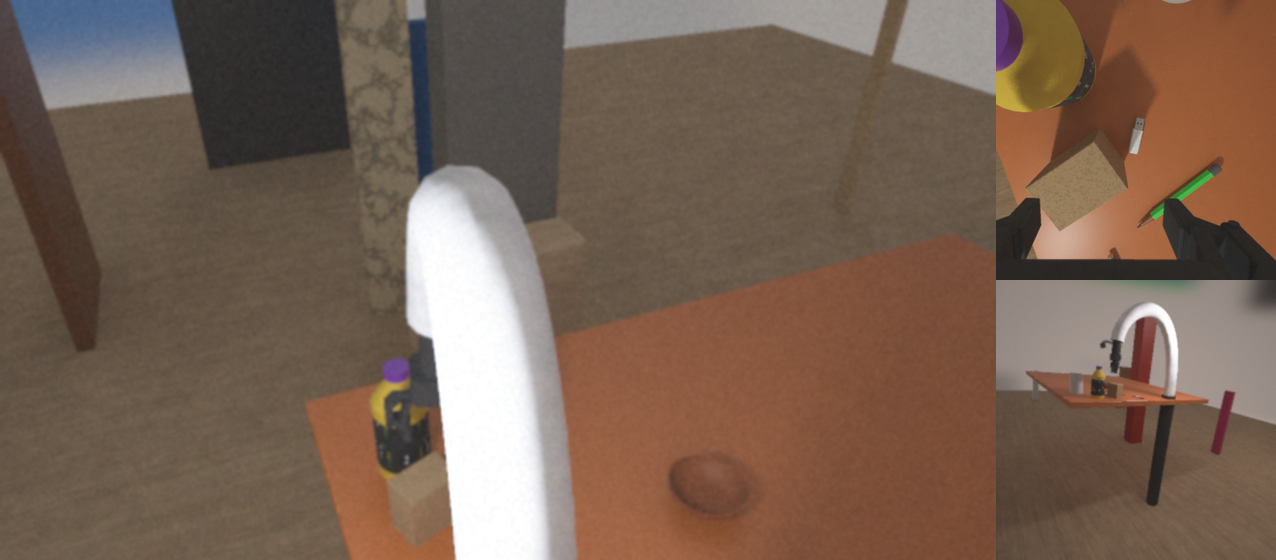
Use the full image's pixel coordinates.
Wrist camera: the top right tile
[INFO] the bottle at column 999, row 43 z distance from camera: 0.077m.
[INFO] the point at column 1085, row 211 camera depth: 0.181m.
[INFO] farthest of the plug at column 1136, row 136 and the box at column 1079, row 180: The plug.
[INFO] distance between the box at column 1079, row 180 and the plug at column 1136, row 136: 0.085m.
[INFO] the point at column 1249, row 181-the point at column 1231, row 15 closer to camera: The point at column 1231, row 15.
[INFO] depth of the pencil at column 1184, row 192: 0.258m.
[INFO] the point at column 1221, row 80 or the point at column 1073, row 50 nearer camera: The point at column 1073, row 50.
